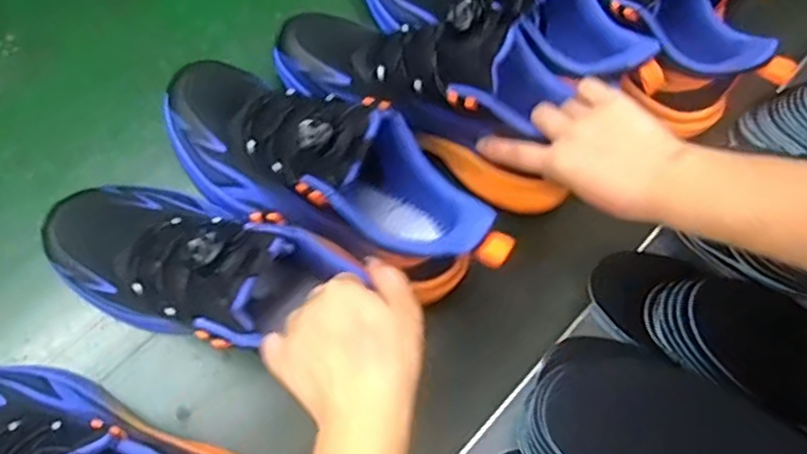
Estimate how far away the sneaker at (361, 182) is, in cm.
46.5
